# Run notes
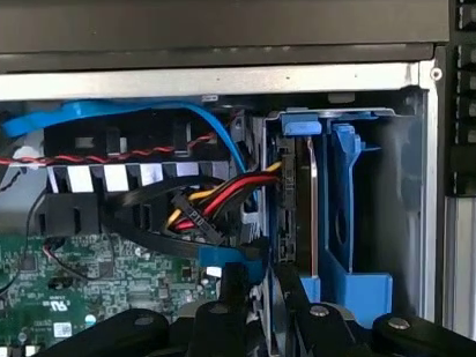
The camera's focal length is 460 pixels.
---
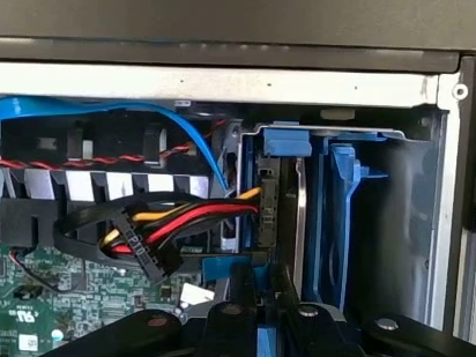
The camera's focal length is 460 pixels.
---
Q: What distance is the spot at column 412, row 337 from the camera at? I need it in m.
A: 0.10m
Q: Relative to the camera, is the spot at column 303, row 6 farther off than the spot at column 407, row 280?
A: Nope
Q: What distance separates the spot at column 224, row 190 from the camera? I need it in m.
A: 0.22m
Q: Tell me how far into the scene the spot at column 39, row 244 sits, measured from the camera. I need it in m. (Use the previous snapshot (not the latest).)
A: 0.34m
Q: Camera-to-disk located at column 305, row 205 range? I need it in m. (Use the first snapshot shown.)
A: 0.21m
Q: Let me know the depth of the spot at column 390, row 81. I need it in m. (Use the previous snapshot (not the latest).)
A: 0.19m
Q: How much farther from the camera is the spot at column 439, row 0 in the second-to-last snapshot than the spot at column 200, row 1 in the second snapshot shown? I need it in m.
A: 0.04m
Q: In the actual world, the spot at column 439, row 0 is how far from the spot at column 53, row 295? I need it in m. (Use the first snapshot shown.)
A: 0.32m
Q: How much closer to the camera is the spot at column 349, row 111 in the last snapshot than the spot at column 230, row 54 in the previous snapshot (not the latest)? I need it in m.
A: 0.03m
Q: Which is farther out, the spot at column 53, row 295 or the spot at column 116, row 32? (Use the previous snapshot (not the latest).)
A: The spot at column 53, row 295
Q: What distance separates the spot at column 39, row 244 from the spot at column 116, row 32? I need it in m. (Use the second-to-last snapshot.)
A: 0.22m
